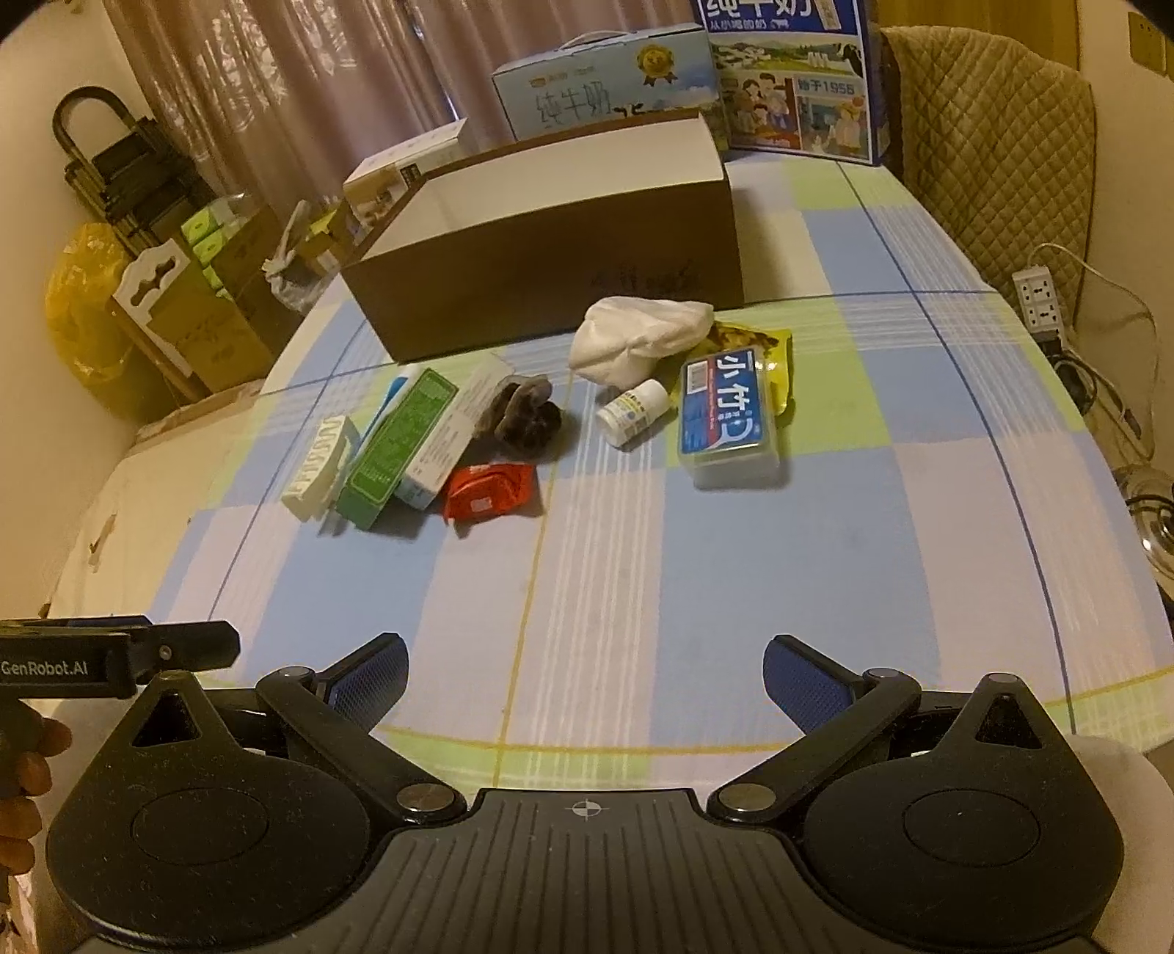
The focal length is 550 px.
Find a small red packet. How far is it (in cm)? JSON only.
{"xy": [478, 492], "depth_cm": 34.9}
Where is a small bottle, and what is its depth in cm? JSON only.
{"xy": [629, 415], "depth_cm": 35.3}
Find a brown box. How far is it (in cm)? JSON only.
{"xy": [495, 249], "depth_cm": 40.6}
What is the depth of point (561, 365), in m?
0.45
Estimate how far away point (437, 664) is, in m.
0.30
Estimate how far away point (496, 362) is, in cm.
40.9
